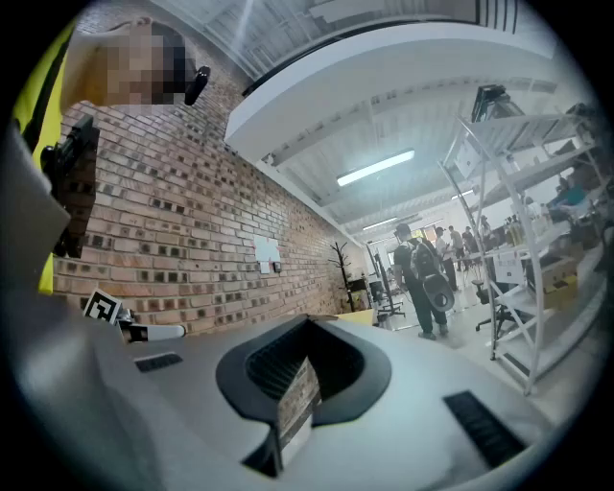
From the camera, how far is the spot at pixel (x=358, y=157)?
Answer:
Roughly 198.0 centimeters from the viewpoint.
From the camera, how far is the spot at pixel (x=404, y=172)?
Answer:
Roughly 238.9 centimeters from the viewpoint.
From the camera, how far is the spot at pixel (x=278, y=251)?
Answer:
Roughly 132.5 centimeters from the viewpoint.
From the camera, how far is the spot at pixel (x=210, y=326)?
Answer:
Roughly 60.4 centimeters from the viewpoint.
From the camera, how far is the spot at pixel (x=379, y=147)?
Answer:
Roughly 177.7 centimeters from the viewpoint.
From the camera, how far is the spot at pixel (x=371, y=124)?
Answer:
Roughly 139.8 centimeters from the viewpoint.
